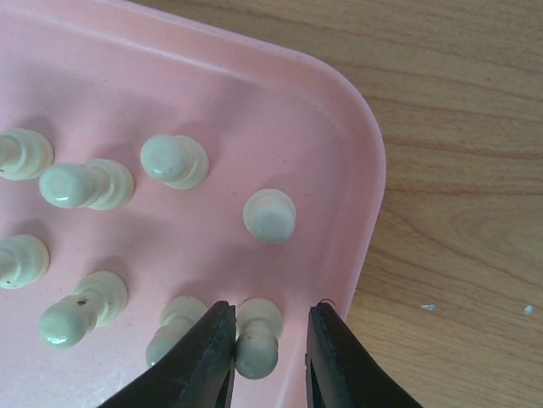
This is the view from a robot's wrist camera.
- How far is pixel (239, 85) away from the white pawn at (257, 340)? Answer in mm.
= 74
- please estimate depth for the white pawn at (257, 340)
Answer in mm.
= 87
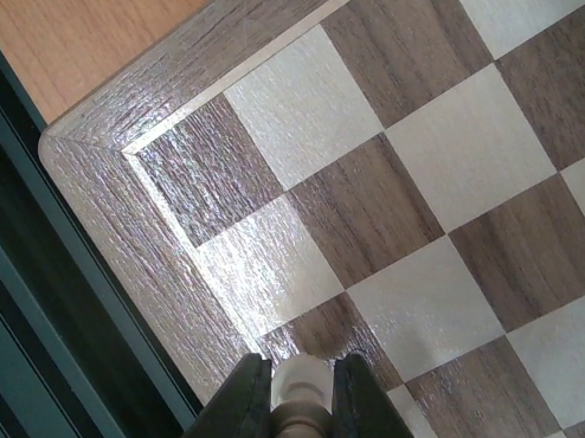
- How far is pixel (397, 45) away from pixel (452, 206)? Answer in mm.
= 42
- please estimate depth for pixel (553, 229)
Answer in mm.
= 112
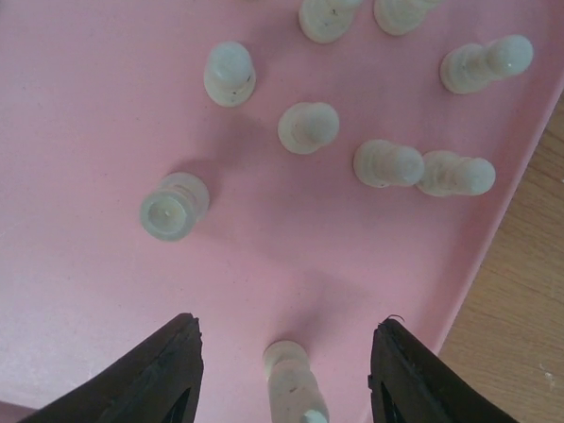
- How far is pixel (134, 256) away from the tray at (78, 104)? Answer in mm.
= 50
- please estimate depth for the tray at (78, 104)
Answer in mm.
= 112
